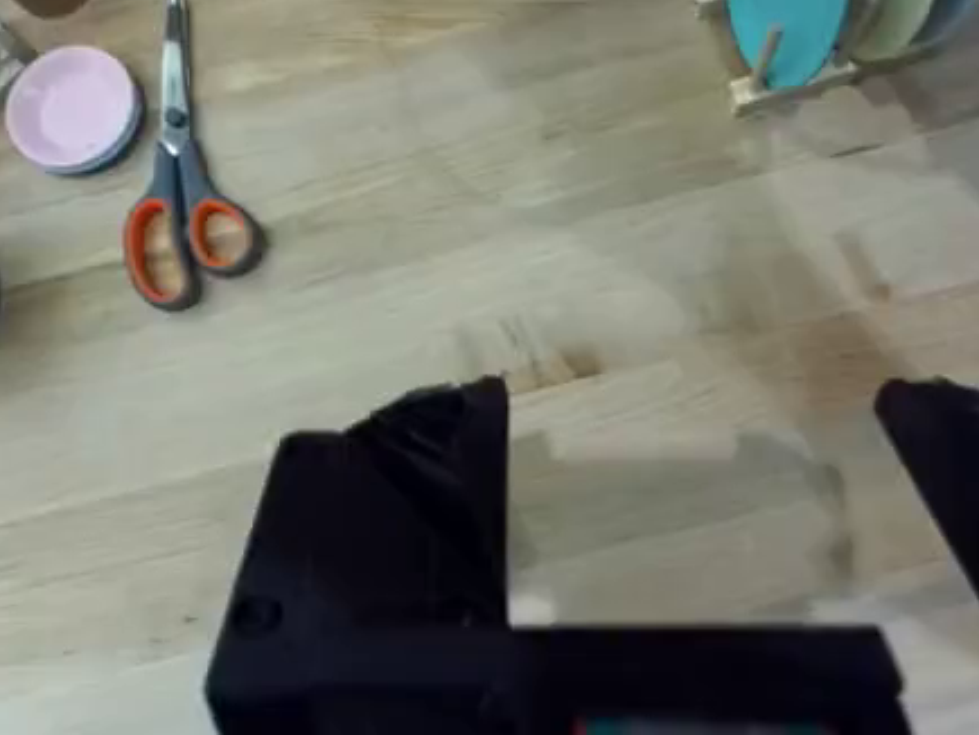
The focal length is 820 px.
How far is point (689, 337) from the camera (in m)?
0.457
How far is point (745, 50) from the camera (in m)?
0.475
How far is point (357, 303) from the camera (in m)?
0.475
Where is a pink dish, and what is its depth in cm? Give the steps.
Position in the image: (71, 111)
Opposite edges: (13, 137), (130, 79)
Size in the image = sqrt((130 - 13)^2 + (137 - 79)^2) = 131 px
True size ≈ 7.9 cm
Distance from the camera = focal length * true size / size in the image = 820 * 7.9 / 131 = 49.5 cm
